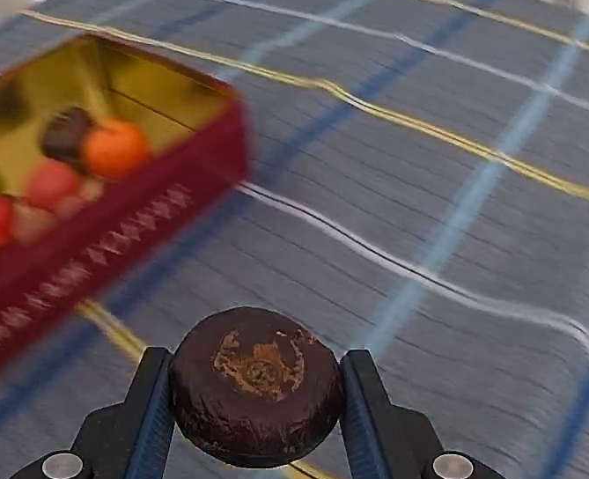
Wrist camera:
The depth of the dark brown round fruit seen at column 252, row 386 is 10.9 centimeters.
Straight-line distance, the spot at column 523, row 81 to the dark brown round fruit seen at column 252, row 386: 35.9 centimeters.
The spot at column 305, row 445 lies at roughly 10.7 centimeters from the camera.
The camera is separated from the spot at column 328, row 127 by 33.8 centimeters.
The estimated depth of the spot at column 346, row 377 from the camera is 11.4 centimeters.
